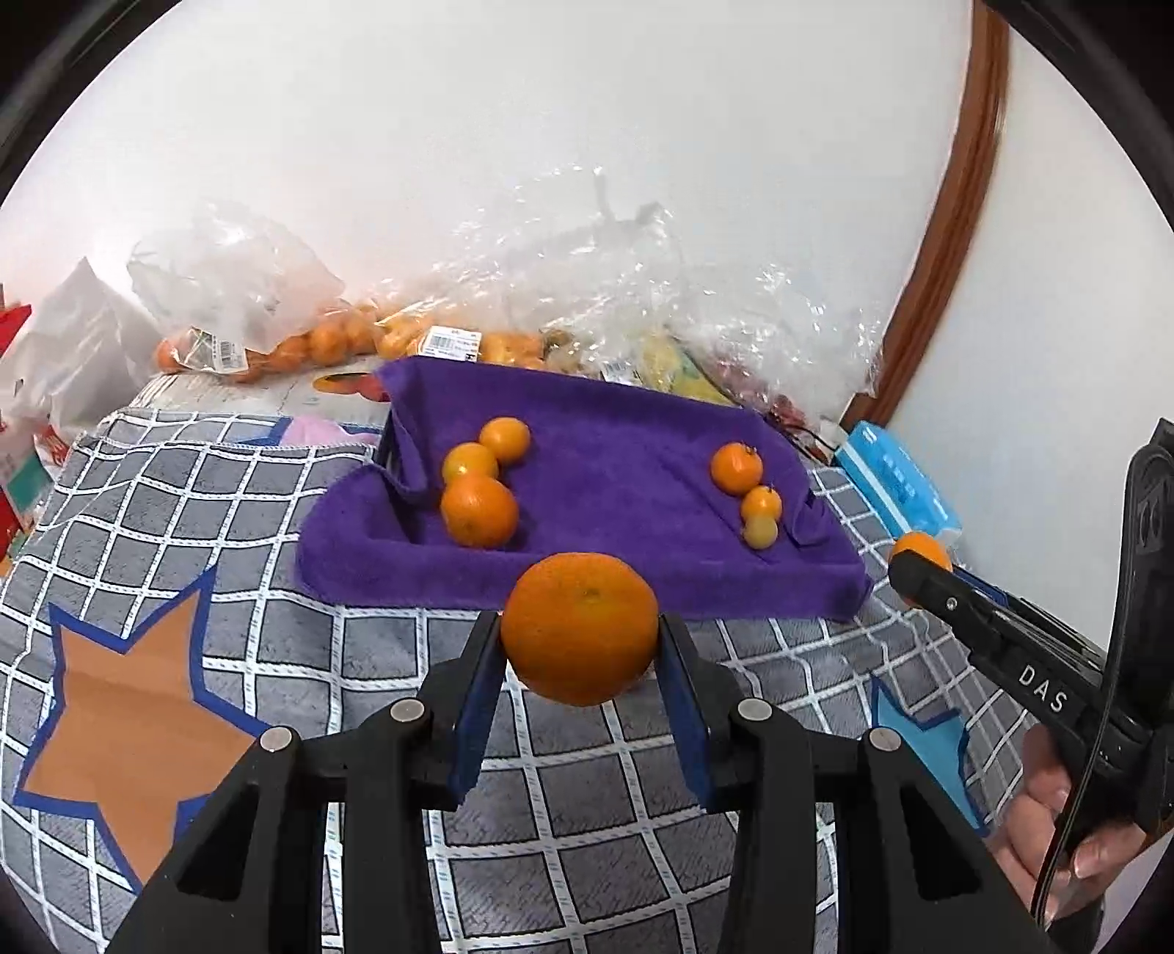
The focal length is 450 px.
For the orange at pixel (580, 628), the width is 0.04m.
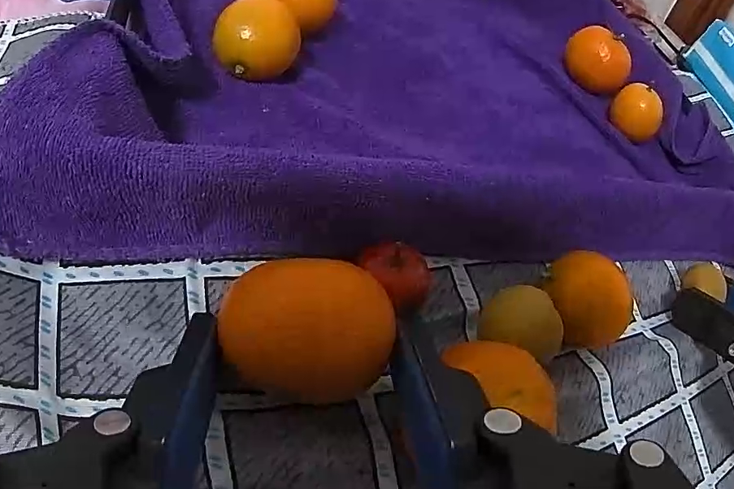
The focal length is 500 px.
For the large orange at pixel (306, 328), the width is 0.04m.
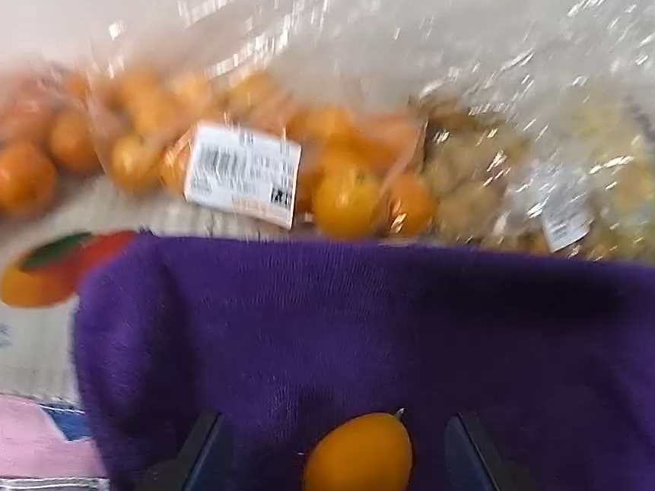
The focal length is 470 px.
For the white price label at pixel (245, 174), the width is 0.04m.
